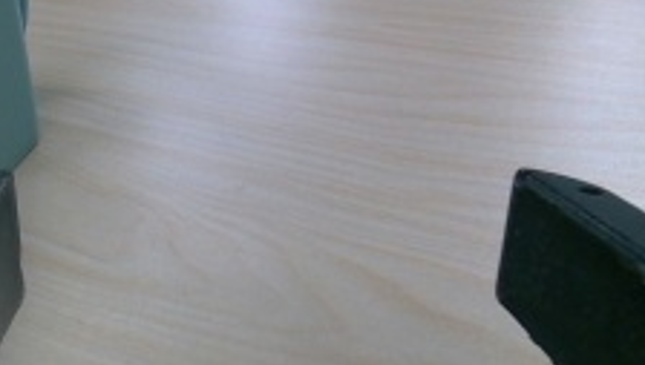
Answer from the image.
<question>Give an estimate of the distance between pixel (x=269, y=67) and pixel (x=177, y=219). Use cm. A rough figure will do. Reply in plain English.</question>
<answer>The vector from pixel (x=269, y=67) to pixel (x=177, y=219) has a length of 11 cm.</answer>
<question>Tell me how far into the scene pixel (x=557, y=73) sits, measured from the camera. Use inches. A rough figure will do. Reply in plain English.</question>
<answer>The distance between the lens and pixel (x=557, y=73) is 11 in.</answer>
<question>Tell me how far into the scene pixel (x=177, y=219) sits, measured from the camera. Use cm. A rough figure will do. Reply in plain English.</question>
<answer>In camera coordinates, pixel (x=177, y=219) has a depth of 20 cm.</answer>
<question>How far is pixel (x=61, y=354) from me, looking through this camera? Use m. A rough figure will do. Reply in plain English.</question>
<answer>From the lens, pixel (x=61, y=354) is about 0.16 m away.</answer>
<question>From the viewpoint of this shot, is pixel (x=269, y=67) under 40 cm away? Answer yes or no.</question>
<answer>Yes.</answer>
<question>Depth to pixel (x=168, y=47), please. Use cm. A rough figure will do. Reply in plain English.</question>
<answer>The camera is separated from pixel (x=168, y=47) by 30 cm.</answer>
